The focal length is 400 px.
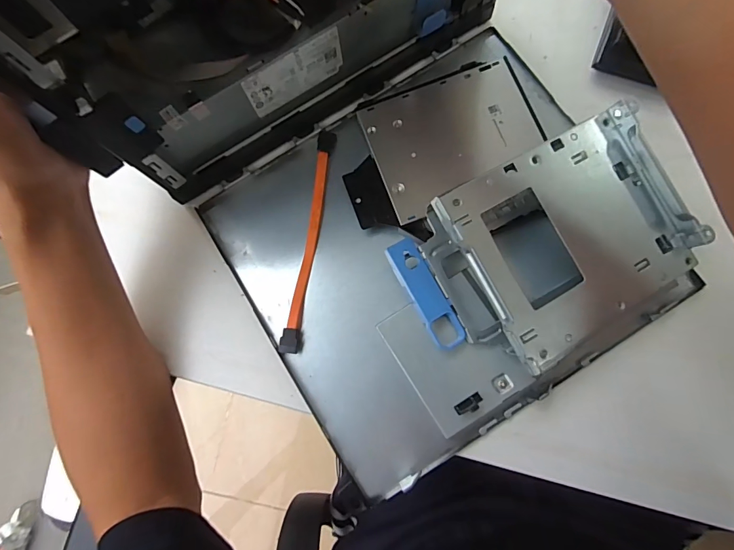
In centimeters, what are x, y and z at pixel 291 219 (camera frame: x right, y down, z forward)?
(-6.2, -4.6, 32.7)

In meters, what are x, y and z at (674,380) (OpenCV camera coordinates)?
(0.222, 0.076, 0.285)

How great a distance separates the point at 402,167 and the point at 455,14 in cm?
13.6

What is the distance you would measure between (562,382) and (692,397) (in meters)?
0.089

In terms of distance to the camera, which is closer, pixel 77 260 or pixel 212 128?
pixel 77 260

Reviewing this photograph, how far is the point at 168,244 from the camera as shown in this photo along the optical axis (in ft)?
1.070

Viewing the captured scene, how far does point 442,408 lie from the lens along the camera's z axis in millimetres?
275

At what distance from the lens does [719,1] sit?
0.147m

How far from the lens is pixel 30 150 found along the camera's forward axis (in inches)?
8.08

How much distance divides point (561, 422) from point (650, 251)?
0.132 metres

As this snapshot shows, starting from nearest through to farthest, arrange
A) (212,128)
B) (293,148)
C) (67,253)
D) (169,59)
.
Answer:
(67,253) < (169,59) < (212,128) < (293,148)

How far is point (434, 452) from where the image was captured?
28.9cm

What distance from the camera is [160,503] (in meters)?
0.288

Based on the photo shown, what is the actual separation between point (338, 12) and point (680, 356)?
34.6 centimetres

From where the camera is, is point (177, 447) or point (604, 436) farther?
point (177, 447)

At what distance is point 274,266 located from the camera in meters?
0.320

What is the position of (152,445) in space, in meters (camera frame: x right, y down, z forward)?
(-0.155, 0.123, 0.285)

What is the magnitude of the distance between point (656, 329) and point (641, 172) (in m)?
0.115

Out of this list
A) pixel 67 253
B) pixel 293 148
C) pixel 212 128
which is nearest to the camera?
pixel 67 253

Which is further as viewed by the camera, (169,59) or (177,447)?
(177,447)

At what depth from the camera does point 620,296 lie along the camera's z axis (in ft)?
0.846

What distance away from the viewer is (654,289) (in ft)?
0.852

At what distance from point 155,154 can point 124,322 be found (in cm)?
12.1
